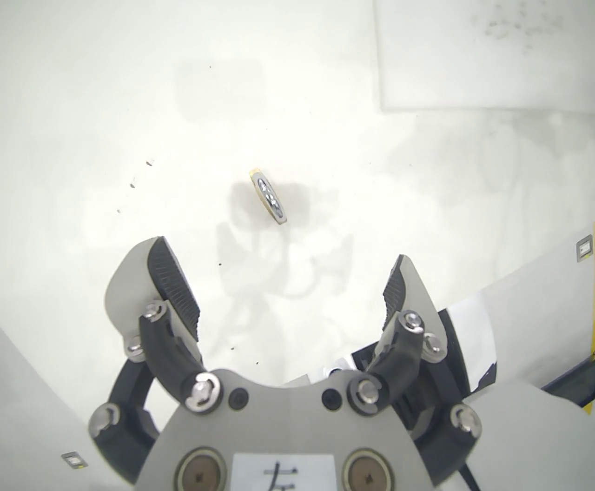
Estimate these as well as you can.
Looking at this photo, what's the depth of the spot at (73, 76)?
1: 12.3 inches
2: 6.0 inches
2
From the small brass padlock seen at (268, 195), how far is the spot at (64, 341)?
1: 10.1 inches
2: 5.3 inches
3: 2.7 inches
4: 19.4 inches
1
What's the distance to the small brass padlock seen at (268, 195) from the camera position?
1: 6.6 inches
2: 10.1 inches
1
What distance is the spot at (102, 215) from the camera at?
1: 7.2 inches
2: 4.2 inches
1
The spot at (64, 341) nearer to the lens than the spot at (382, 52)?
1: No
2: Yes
1
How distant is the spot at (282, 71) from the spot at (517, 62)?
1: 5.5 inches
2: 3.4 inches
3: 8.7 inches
3
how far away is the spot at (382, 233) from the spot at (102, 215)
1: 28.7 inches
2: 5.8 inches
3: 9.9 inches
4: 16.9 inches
3
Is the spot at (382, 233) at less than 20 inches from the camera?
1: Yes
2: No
1
